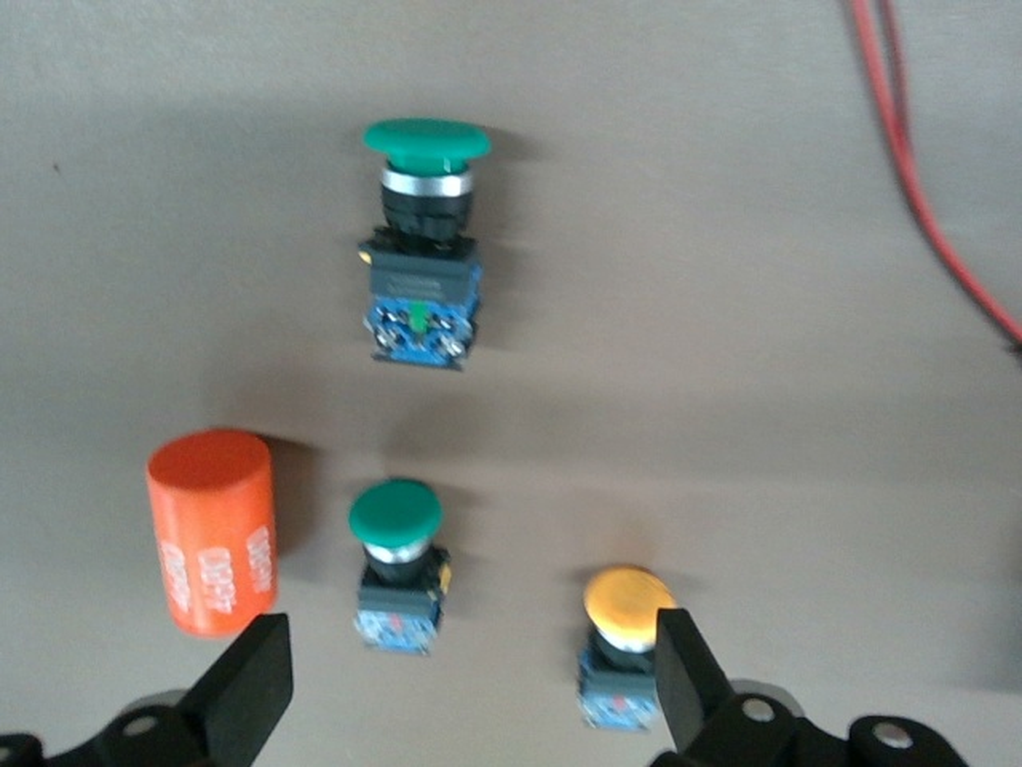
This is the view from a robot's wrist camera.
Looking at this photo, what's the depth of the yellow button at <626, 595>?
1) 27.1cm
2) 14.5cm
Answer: 1
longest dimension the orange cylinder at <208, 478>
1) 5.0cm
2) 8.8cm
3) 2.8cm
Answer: 2
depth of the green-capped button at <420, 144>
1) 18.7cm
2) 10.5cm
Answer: 1
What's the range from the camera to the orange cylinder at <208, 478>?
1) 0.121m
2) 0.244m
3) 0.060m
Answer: 2
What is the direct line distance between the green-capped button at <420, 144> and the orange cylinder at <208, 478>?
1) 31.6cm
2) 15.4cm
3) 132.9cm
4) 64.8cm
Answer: 2
